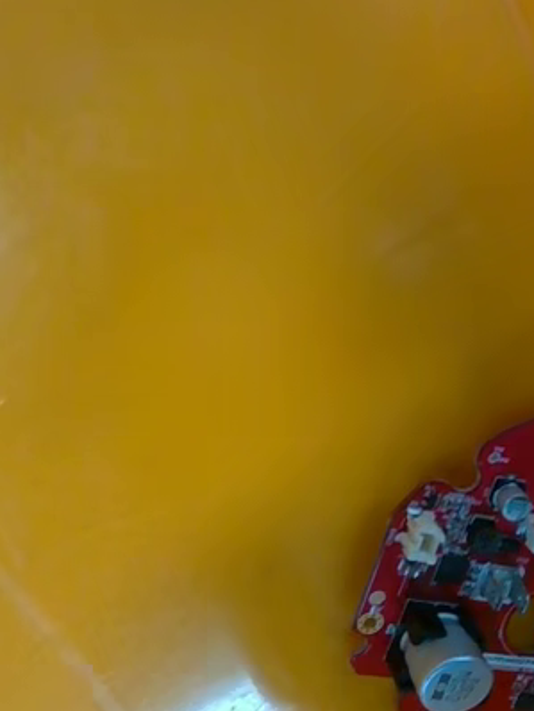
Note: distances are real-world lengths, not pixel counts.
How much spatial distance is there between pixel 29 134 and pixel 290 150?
4.8cm

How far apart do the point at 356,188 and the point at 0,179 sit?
0.219ft

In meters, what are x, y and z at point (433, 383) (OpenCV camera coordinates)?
(0.036, 0.006, 0.150)

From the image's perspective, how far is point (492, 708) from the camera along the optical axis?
6.26 inches

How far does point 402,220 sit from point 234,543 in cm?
7.6

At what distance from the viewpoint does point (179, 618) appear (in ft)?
0.493

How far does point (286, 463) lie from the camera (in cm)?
14.8

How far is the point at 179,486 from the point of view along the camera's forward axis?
0.145m

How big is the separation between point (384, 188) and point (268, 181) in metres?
0.023

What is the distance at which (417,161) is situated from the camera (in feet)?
0.465

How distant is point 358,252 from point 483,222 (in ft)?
0.088

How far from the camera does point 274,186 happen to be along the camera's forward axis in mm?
139

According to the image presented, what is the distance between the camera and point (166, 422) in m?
0.143

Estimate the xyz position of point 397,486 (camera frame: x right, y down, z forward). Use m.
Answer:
(0.029, 0.029, 0.153)

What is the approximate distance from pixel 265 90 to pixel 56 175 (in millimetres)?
42

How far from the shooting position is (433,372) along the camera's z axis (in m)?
0.150

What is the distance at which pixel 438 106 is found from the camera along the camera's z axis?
0.141m

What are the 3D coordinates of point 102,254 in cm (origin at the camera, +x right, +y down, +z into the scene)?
(-3.1, -1.9, 13.6)
